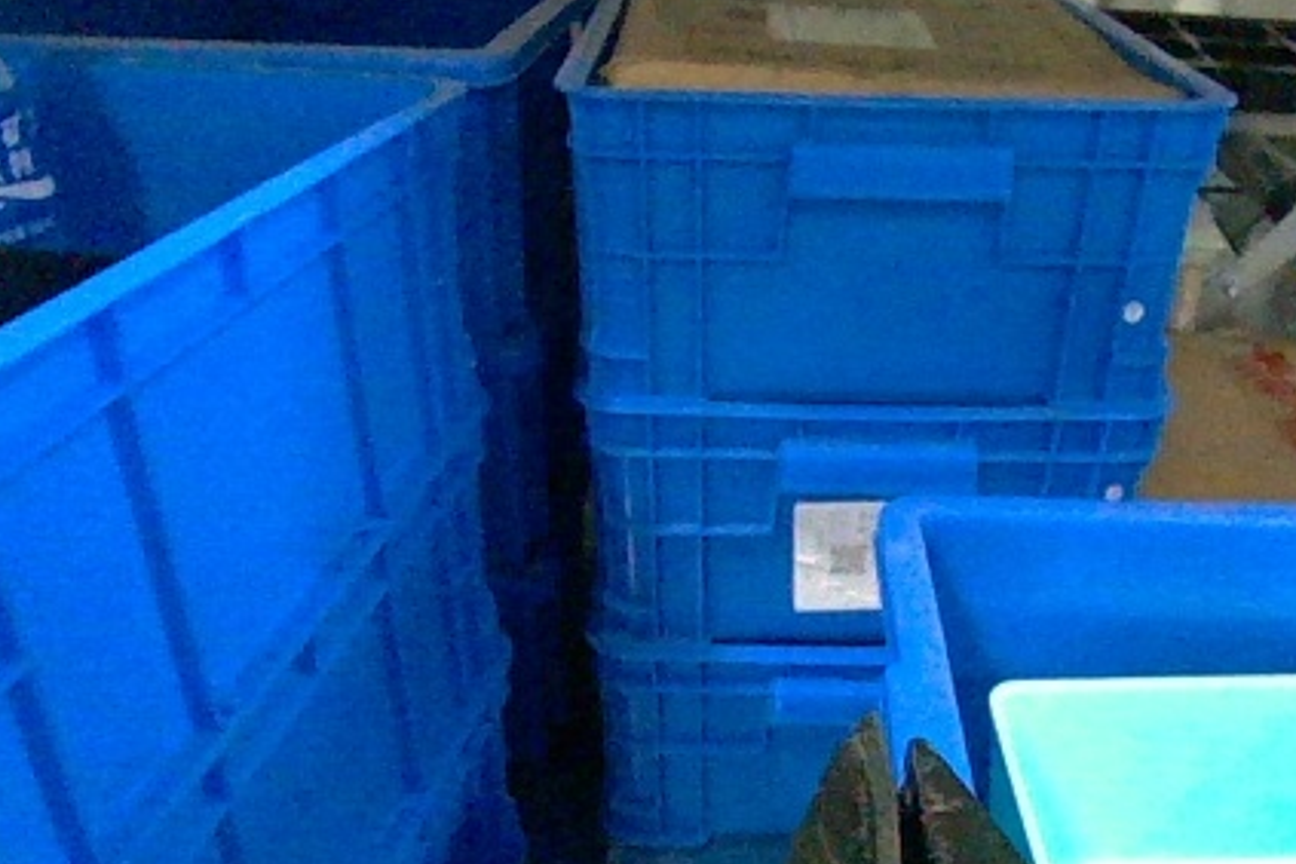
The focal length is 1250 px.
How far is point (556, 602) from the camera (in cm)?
76.9
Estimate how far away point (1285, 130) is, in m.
1.143
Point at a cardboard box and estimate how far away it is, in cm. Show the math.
Position in the image: (715, 22)
Endpoints: (625, 20), (1099, 35)
Span in the image = sqrt((1099 - 625)^2 + (35 - 20)^2) = 474 px
Physical span ≈ 28.4 cm
Distance from the camera = focal length * physical span / span in the image = 1250 * 28.4 / 474 = 74.9 cm
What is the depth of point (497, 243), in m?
0.656
